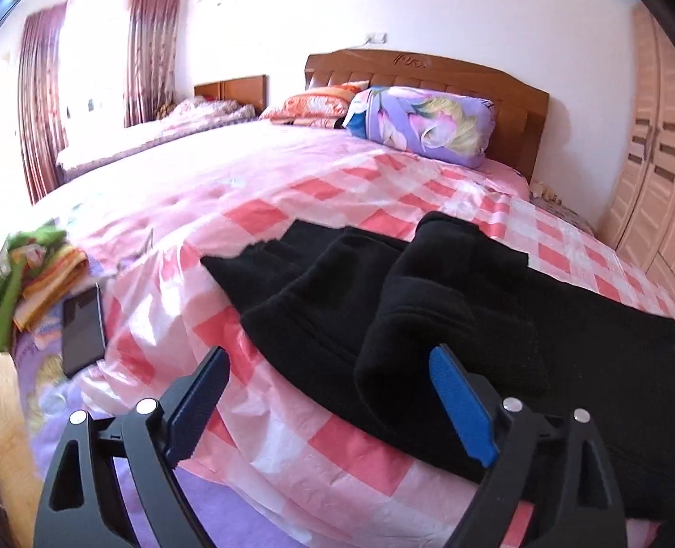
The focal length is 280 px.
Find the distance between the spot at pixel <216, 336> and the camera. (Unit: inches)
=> Around 7 inches.
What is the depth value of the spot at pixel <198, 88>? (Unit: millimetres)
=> It's roughly 2722 millimetres from the lens.
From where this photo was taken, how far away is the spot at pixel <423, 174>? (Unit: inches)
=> Roughly 21 inches from the viewpoint.
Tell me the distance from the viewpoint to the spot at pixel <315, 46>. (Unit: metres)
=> The camera is 1.76 metres from the spot at pixel <315, 46>.
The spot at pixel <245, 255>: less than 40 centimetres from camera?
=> yep
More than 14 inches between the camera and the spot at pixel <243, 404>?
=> nope
